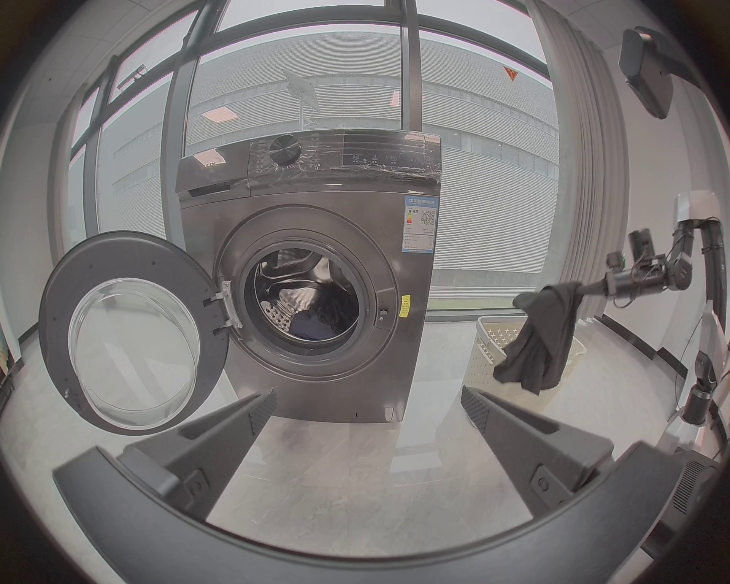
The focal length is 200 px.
**Question:** For this image, is the camera closer to the spot at pixel (446, 127) or not, when compared with the spot at pixel (332, 379)? Return a boolean.
**Answer:** false

**Question:** For this image, is the camera closer to the spot at pixel (421, 143) or not, when compared with the spot at pixel (447, 240)? Return a boolean.
**Answer:** true

**Question:** For this image, is the camera closer to the spot at pixel (411, 430) or not, when compared with the spot at pixel (413, 460)? Return a boolean.
**Answer:** false

**Question:** Say the depth of the spot at pixel (471, 451).
**Answer:** 0.490 m

**Question:** Work out how far the spot at pixel (411, 430) is from the spot at pixel (446, 127).
**Answer:** 1.464 m

